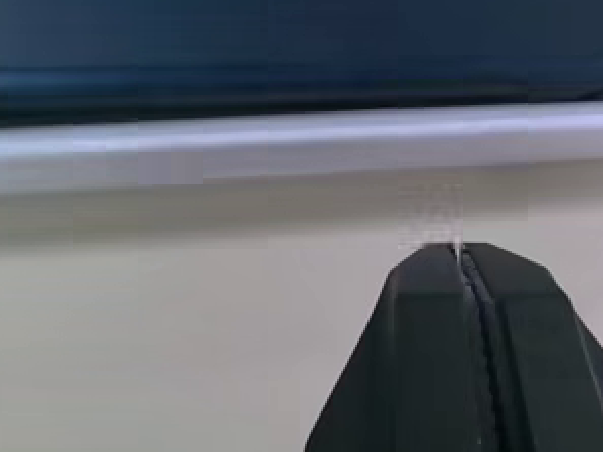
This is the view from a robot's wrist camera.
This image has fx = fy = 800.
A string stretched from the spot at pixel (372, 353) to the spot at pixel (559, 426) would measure 1.8 cm.
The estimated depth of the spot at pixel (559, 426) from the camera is 6.2 cm.
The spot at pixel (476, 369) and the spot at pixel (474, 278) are 1.3 cm apart.
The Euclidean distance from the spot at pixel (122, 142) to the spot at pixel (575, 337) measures 7.3 cm.
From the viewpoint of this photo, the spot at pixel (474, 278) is 7.9 cm away.
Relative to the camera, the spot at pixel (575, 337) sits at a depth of 6.8 cm.
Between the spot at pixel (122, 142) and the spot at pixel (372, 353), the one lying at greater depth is the spot at pixel (122, 142).
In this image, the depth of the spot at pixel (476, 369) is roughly 6.9 cm.
